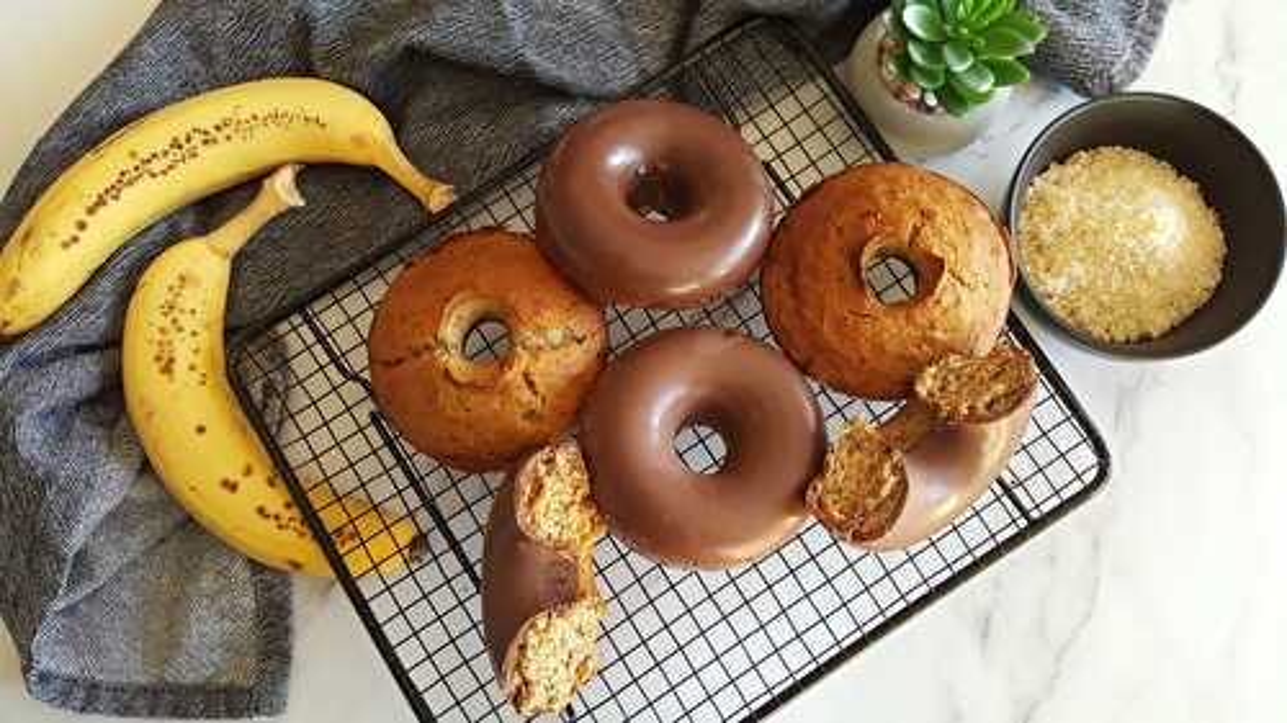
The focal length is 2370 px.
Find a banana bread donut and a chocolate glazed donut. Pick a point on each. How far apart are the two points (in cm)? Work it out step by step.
Banana bread donut: at (541, 582), depth ≈ 72.6 cm
Chocolate glazed donut: at (722, 405), depth ≈ 74.9 cm
Difference across the image ≈ 7.8 cm
Depth difference = 74.9 − 72.6 = 2.3 cm
Straight-line distance = √(difference across the image² + depth difference²) = √(7.8² + 2.3²) = 8.1 cm
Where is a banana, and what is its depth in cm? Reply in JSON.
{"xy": [214, 415], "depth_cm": 79.3}
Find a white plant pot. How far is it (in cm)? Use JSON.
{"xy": [904, 114], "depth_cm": 81.2}
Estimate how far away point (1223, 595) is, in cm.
82.7
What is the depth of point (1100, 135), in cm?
82.5
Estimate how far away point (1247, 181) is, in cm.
81.5
